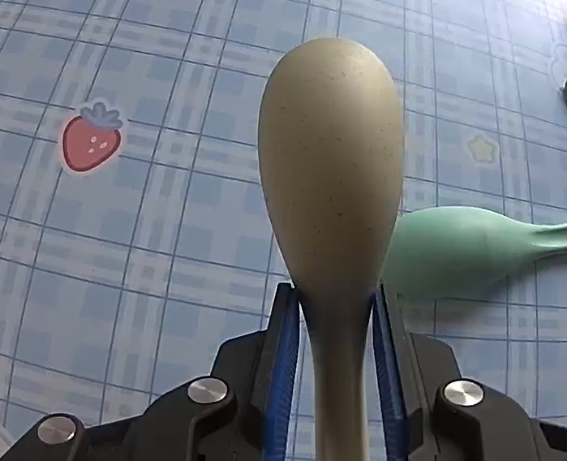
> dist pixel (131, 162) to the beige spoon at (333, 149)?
10.4 cm
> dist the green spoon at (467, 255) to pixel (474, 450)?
12.3 cm
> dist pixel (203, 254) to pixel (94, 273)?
4.1 cm
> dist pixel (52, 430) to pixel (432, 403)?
6.5 cm
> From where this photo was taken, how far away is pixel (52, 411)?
15.3 cm
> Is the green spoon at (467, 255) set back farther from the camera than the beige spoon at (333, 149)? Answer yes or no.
yes
